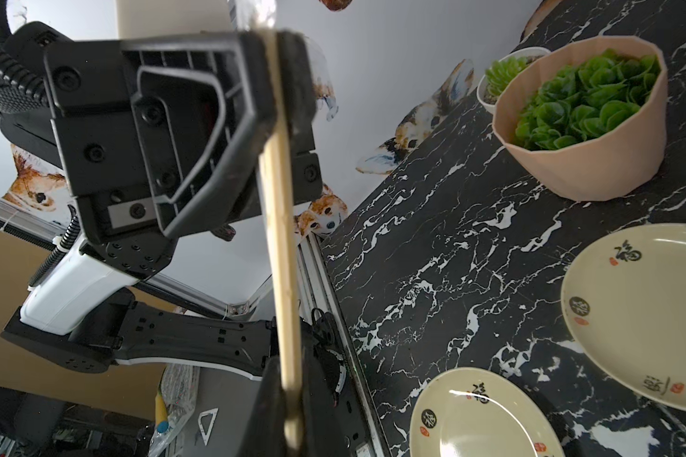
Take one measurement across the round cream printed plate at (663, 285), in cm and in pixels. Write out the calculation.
Physical size: about 14.5 cm
Edges: (661, 224), (661, 402)
Size in the image = 402 - 224 = 178 px
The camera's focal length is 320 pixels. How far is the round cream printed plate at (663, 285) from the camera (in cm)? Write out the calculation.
Depth = focal length * physical size / size in the image = 320 * 14.5 / 178 = 26.1 cm
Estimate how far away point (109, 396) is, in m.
1.11
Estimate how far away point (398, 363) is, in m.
0.44
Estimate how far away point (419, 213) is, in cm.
54.2
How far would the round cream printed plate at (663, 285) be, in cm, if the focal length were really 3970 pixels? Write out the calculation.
Depth = focal length * physical size / size in the image = 3970 * 14.5 / 178 = 323.4 cm
